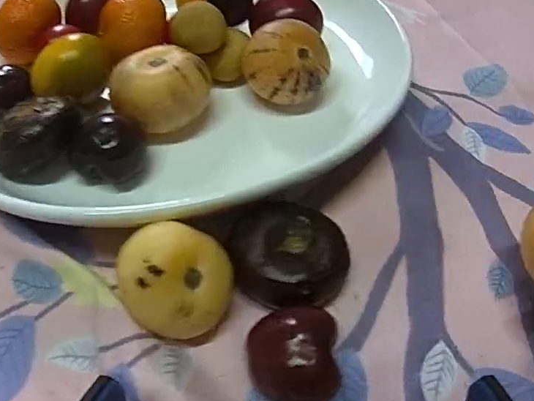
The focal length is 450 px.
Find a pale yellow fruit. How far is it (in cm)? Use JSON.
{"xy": [175, 276], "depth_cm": 13.3}
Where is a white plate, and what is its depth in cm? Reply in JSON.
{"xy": [252, 151], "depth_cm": 19.6}
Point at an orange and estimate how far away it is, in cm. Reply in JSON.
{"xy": [24, 15], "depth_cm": 19.6}
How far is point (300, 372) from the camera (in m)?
0.13
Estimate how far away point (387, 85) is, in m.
0.20
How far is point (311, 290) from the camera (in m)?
0.15
